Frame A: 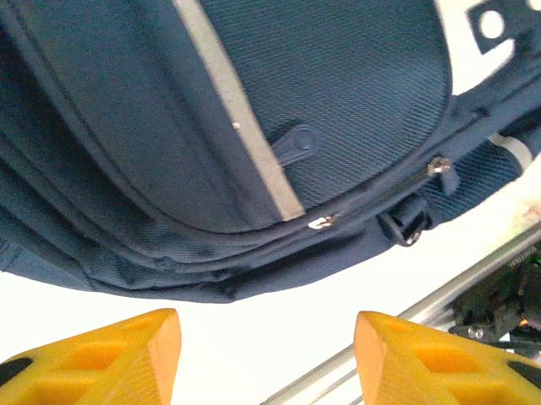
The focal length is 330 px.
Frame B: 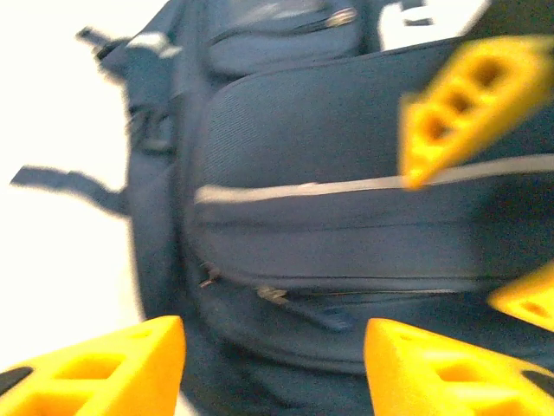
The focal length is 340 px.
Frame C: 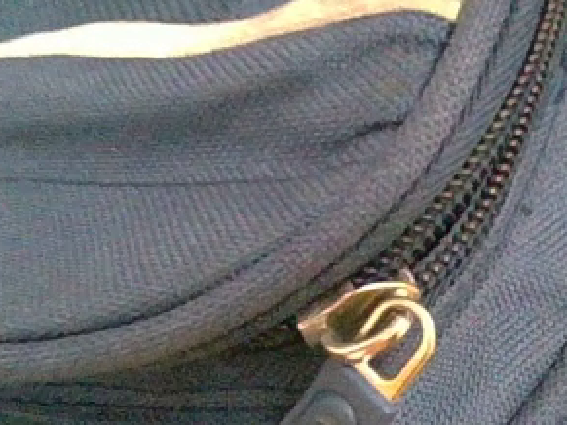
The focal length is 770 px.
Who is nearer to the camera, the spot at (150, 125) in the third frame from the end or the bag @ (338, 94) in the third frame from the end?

the spot at (150, 125) in the third frame from the end

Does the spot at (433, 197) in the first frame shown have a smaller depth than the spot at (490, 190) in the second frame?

no

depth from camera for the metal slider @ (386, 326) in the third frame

9.1 cm

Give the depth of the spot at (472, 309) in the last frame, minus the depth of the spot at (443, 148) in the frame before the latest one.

-2.2 cm

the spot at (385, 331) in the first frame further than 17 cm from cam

no

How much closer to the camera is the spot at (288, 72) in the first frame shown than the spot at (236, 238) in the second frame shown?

4.0 cm

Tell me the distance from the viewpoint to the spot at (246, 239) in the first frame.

13.7 cm

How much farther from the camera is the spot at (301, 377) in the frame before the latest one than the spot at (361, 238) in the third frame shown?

5.6 cm

